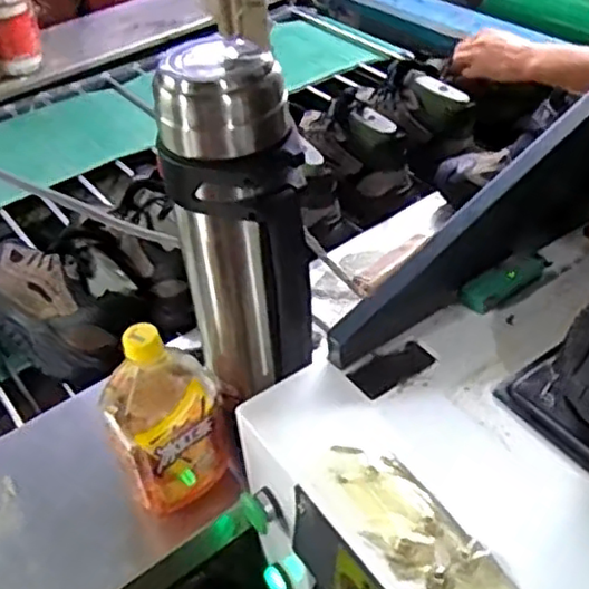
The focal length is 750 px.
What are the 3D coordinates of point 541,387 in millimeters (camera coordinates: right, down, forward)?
(202, 76, 617)

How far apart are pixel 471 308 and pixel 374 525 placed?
252 millimetres

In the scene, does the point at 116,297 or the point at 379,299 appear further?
the point at 116,297

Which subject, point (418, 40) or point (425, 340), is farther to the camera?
point (418, 40)

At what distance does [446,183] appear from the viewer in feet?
3.479

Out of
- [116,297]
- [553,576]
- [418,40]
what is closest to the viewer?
[553,576]

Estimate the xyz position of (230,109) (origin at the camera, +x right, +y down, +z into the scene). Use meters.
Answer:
(-0.049, -0.141, 0.565)

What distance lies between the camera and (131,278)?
3.199 feet

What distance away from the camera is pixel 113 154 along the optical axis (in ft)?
4.715

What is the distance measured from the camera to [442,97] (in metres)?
1.197

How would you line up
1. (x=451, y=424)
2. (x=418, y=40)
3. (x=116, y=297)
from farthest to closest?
(x=418, y=40) → (x=116, y=297) → (x=451, y=424)

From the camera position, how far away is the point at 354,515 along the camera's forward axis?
1.823 feet

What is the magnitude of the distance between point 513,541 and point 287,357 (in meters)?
0.249

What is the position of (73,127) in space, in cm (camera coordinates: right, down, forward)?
(-42.2, -31.8, 141.2)

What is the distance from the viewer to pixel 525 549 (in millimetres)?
530

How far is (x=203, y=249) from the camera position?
0.662m

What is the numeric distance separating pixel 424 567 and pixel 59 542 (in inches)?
14.95

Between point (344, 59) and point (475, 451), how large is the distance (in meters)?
1.369

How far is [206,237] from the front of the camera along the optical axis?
0.652 m

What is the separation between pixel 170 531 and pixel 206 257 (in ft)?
0.906

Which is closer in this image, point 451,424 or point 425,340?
point 451,424

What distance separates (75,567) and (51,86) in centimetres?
128.1

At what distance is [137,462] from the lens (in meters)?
0.678
